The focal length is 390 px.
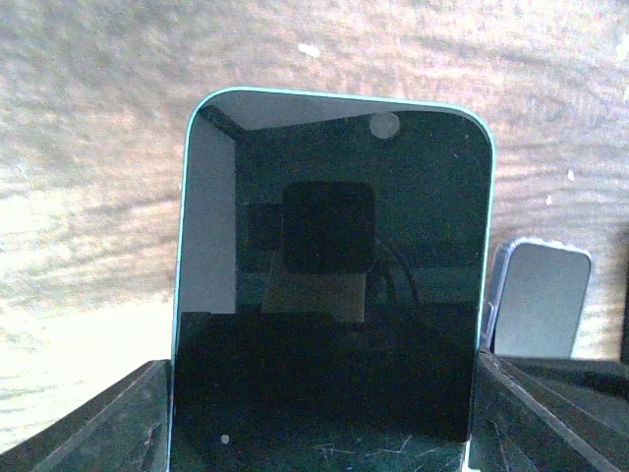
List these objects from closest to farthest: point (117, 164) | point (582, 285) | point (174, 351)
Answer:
point (174, 351), point (117, 164), point (582, 285)

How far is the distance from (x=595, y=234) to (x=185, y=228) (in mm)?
276

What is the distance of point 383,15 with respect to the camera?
0.192 metres

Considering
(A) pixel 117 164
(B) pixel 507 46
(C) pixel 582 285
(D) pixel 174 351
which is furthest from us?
(C) pixel 582 285

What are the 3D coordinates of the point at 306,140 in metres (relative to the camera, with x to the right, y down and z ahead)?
(-0.003, -0.023, 0.089)

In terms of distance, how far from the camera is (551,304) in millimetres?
243

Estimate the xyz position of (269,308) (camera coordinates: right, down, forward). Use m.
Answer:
(-0.011, 0.016, 0.089)

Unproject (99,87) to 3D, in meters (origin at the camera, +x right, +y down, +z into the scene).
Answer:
(-0.092, -0.064, 0.160)

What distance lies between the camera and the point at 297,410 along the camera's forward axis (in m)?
0.089

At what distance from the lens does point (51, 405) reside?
172 mm

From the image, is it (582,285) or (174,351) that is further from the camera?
(582,285)

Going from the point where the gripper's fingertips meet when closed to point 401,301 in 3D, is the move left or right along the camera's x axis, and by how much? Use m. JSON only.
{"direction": "right", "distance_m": 0.019}

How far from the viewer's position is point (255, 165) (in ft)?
0.290

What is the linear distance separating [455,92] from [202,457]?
8.12 inches

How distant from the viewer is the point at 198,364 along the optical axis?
0.088 m

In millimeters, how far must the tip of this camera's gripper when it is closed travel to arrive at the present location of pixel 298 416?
10

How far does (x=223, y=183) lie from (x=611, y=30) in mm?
278

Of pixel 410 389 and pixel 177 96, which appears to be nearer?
pixel 410 389

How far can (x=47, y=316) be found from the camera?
16.6cm

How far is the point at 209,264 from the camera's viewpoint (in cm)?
8.8

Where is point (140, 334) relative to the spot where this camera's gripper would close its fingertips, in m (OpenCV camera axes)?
(-0.084, 0.010, 0.084)

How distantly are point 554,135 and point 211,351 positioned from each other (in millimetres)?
243

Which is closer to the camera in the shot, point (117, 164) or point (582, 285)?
point (117, 164)

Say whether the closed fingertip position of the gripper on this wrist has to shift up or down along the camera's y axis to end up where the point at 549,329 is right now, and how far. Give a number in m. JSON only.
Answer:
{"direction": "down", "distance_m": 0.024}

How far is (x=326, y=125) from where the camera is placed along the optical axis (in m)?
0.089

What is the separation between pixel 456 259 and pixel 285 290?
41mm
